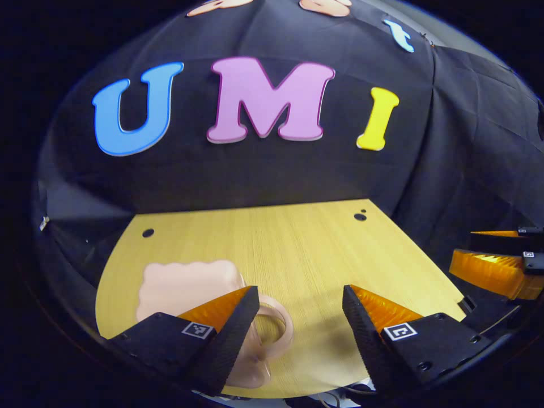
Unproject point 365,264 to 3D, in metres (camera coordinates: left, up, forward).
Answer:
(-0.279, -0.214, 0.472)

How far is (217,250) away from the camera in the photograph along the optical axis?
542 millimetres

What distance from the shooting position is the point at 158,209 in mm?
641

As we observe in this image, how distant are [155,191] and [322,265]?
25.21 inches

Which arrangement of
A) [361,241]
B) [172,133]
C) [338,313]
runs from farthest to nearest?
1. [361,241]
2. [172,133]
3. [338,313]

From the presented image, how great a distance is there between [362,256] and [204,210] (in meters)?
0.601

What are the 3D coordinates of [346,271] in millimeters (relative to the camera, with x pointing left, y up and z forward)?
(-208, -224, 457)

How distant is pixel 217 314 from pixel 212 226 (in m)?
0.582

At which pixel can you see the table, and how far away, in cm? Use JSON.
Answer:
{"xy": [303, 249], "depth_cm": 54.7}

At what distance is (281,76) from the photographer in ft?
1.270

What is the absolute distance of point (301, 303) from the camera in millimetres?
378

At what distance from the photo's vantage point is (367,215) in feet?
2.332

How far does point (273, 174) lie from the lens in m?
0.603

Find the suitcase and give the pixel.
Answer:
[184,283]

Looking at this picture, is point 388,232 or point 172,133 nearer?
point 172,133

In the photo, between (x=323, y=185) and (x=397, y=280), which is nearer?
(x=397, y=280)

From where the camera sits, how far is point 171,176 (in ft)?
1.774

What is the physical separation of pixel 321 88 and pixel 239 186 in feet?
1.467

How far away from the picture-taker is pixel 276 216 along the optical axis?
697 mm
